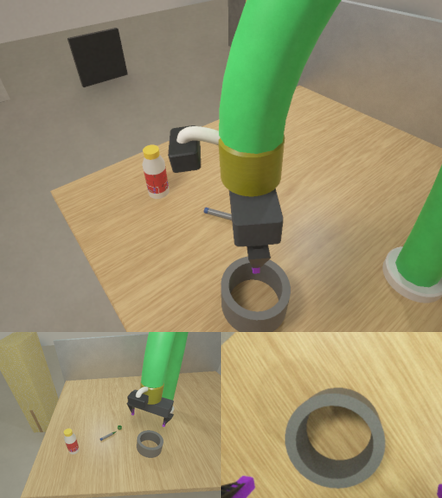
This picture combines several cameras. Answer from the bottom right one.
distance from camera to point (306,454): 253 millimetres
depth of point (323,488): 294 millimetres
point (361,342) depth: 248 millimetres
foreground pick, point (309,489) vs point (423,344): point (423,344)
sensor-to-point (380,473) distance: 280 millimetres
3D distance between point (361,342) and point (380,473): 157 millimetres
